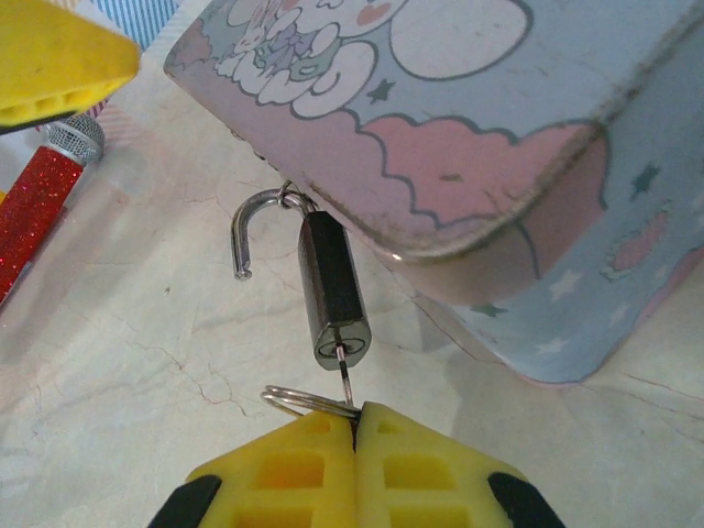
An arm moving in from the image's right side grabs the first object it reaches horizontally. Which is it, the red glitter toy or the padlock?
The padlock
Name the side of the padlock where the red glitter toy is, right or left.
Left
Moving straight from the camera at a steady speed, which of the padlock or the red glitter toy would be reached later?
The red glitter toy
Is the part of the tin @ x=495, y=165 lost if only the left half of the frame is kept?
Yes
